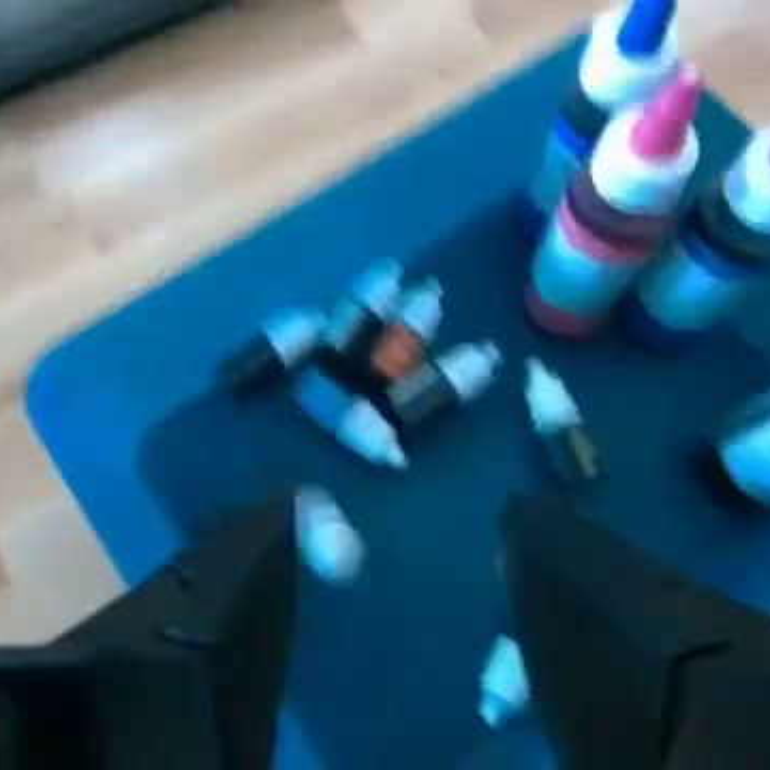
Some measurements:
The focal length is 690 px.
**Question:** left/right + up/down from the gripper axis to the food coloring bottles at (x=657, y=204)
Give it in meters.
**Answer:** right 0.08 m, then up 0.04 m

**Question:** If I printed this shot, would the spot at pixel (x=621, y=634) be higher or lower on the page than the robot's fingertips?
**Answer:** lower

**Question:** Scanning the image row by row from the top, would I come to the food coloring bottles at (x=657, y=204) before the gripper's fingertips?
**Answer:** yes

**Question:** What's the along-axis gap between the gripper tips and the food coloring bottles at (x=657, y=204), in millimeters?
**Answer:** 115 mm

